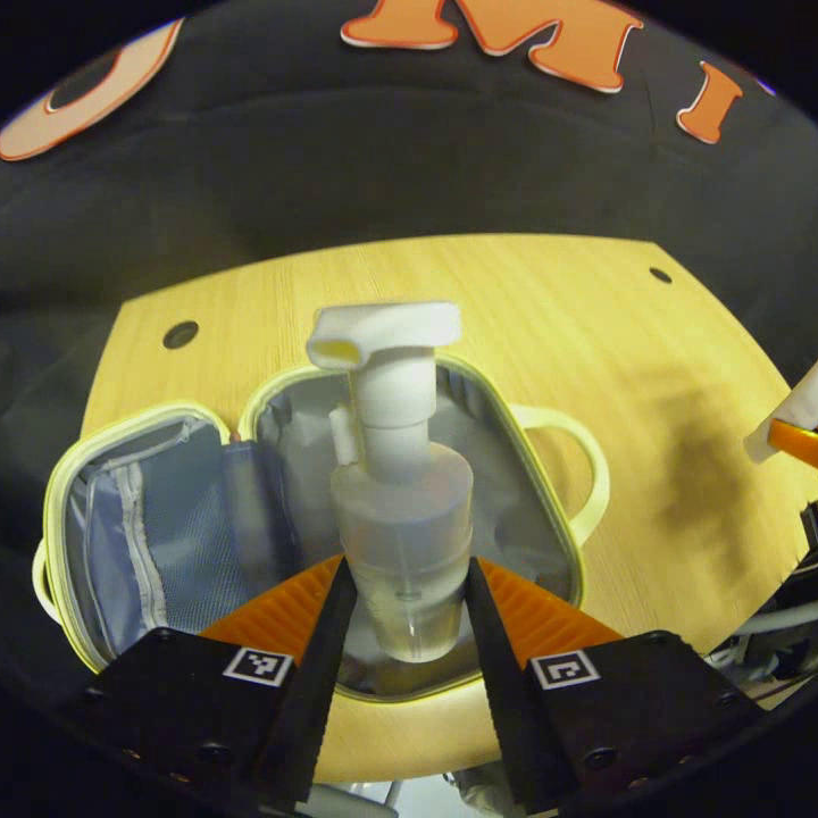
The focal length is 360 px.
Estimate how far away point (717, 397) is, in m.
0.422
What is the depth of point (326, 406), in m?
0.360
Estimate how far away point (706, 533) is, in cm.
30.7
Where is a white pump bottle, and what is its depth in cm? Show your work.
Position in the image: (399, 475)
Edges: (331, 487), (471, 477)
Size in pixels = √((471 − 331)² + (487 − 477)²) = 140 px
Real size ≈ 4.2 cm
Depth = focal length × real size / size in pixels = 360 × 4.2 / 140 = 10.8 cm
